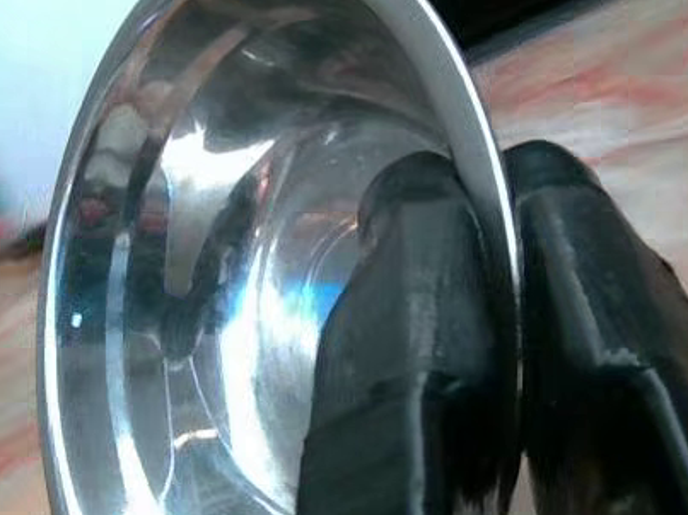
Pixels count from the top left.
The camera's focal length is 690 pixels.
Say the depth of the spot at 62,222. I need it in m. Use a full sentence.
The camera is separated from the spot at 62,222 by 0.175 metres.
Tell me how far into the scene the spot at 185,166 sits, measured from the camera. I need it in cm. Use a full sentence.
The spot at 185,166 lies at roughly 16.9 centimetres from the camera.
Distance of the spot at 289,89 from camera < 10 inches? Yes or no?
Yes
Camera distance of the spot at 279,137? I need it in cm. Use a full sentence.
The spot at 279,137 appears at a camera distance of 15.7 centimetres.
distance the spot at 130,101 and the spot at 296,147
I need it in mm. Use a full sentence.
The segment joining the spot at 130,101 and the spot at 296,147 has a length of 40 millimetres.
